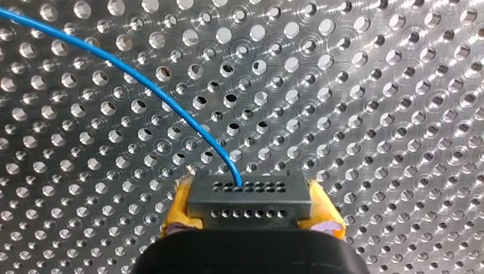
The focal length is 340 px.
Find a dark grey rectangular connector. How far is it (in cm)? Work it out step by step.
Position in the image: (264, 204)
Opposite edges: (188, 200), (311, 200)
Apparent size = 311 - 188 = 123 px
Physical size ~ 4.0 cm
Depth = focal length * physical size / apparent size = 340 * 4.0 / 123 = 11.1 cm
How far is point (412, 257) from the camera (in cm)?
27.6
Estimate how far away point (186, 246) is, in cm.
8.0
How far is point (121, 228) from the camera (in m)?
0.27
